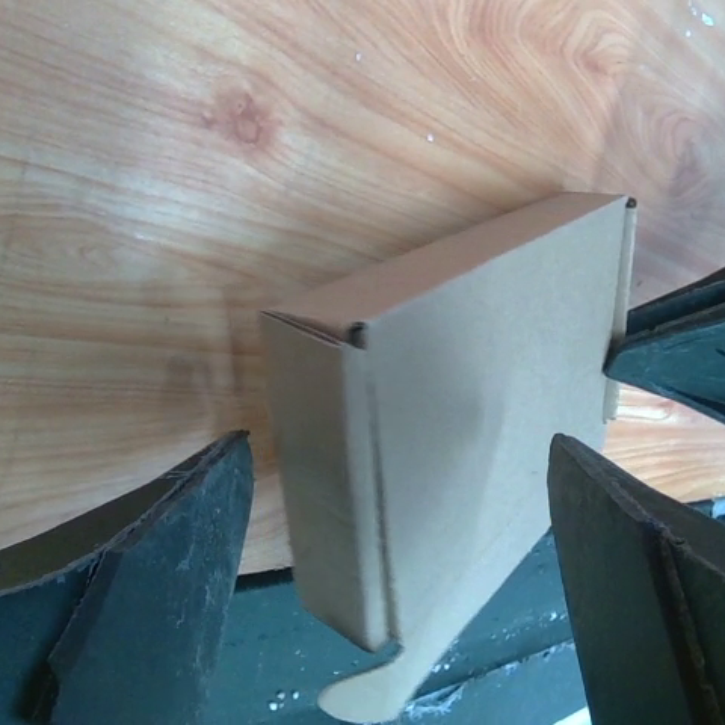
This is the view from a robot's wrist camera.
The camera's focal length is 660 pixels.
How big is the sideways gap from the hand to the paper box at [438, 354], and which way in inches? 0.3 inches to the right.
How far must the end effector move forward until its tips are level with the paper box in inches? Approximately 0.4 inches.
